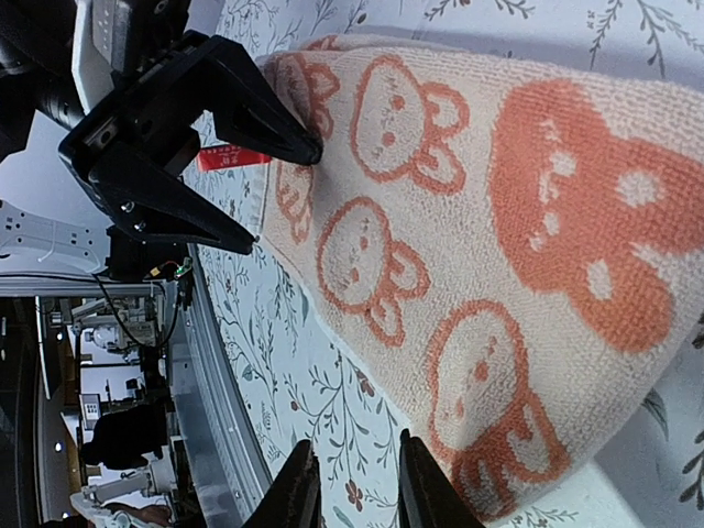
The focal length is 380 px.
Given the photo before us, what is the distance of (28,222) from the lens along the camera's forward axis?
36.2cm

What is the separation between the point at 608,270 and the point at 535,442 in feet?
0.155

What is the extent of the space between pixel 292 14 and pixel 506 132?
0.248m

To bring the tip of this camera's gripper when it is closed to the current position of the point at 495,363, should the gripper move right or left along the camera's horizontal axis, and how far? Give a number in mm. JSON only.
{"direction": "right", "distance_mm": 38}

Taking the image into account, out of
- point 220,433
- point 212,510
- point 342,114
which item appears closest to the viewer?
point 342,114

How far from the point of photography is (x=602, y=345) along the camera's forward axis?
6.7 cm

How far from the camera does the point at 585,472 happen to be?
0.276 ft

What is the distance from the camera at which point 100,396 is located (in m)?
2.963

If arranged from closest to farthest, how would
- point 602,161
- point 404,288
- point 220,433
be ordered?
point 602,161, point 404,288, point 220,433

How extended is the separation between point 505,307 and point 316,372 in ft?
0.474

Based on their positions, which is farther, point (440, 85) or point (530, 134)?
point (440, 85)

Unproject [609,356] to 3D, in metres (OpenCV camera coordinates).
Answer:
(0.054, 0.020, 0.065)

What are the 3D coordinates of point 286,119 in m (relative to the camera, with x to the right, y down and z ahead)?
(-0.033, -0.069, 0.172)

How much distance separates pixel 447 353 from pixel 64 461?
5254 millimetres

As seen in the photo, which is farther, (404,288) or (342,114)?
(342,114)

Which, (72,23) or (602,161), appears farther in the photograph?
(72,23)

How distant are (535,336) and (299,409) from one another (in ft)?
0.610

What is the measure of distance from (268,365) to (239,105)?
18.9 centimetres

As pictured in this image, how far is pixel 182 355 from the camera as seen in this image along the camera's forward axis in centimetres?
64.5

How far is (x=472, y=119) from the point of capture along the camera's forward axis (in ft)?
0.329

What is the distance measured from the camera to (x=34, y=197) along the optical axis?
1.871 ft

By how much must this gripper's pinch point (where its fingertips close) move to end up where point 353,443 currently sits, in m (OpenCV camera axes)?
(-0.001, 0.044, 0.090)

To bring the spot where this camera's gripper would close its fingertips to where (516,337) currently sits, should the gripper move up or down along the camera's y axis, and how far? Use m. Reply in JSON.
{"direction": "up", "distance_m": 0.032}

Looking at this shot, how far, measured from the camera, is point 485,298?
0.337 ft

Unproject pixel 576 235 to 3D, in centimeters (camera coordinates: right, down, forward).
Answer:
(5.0, -0.6, 7.4)

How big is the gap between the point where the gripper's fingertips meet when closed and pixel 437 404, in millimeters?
35

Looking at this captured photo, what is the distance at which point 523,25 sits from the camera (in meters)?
0.101
